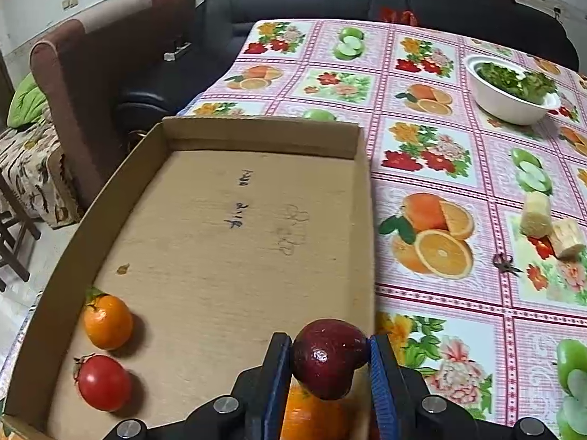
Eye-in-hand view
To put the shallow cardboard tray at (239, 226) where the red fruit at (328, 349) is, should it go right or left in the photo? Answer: right
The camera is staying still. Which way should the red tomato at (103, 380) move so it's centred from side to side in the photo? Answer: right
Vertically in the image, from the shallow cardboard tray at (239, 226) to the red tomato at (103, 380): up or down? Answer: down
